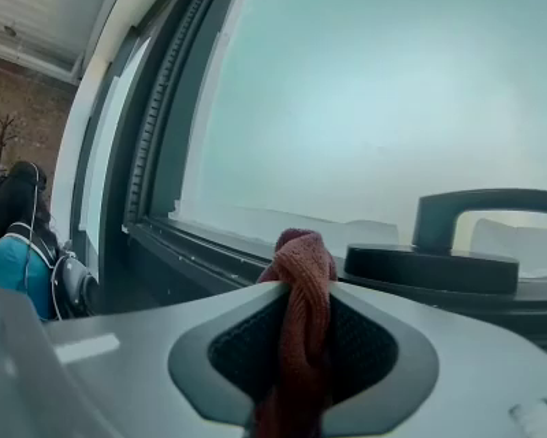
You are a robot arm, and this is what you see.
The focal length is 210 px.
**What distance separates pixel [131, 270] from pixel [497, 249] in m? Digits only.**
0.480

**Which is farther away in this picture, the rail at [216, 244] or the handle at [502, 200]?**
rail

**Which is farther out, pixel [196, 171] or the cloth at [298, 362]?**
pixel [196, 171]

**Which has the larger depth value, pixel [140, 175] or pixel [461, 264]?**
pixel [140, 175]

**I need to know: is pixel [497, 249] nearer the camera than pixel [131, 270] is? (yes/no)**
Yes

